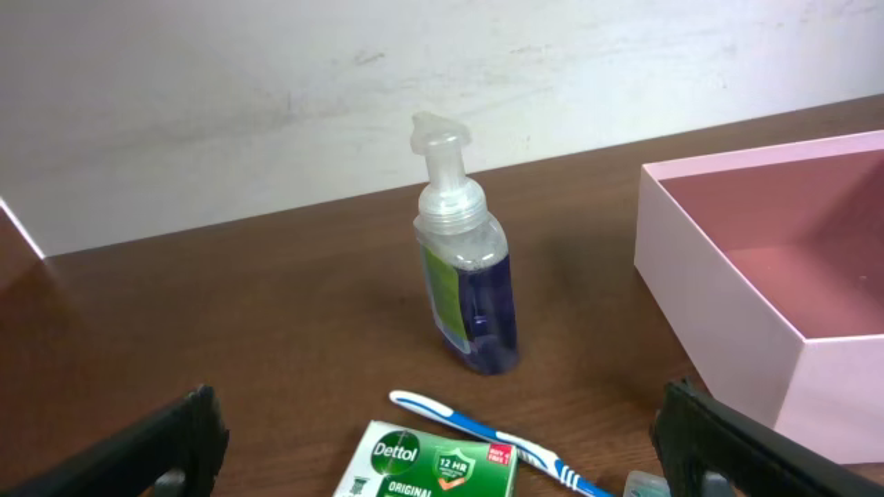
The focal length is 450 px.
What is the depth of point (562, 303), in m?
0.369
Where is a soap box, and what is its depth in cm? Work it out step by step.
Location: (409, 463)
Opposite edges: (352, 459), (517, 459)
Size in the image = 517 - 352 = 165 px
Physical size ≈ 8.9 cm
Depth = focal length × physical size / size in the image = 450 × 8.9 / 165 = 24.3 cm
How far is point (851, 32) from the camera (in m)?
0.567
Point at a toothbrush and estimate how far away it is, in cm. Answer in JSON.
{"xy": [542, 457], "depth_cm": 24.6}
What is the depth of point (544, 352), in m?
0.327
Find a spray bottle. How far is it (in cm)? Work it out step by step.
Location: (464, 250)
Opposite edges: (422, 250), (503, 234)
Size in the image = √((503 - 422)² + (250 - 234)²) = 83 px
Physical size ≈ 5.0 cm
Depth = focal length × physical size / size in the image = 450 × 5.0 / 83 = 27.1 cm
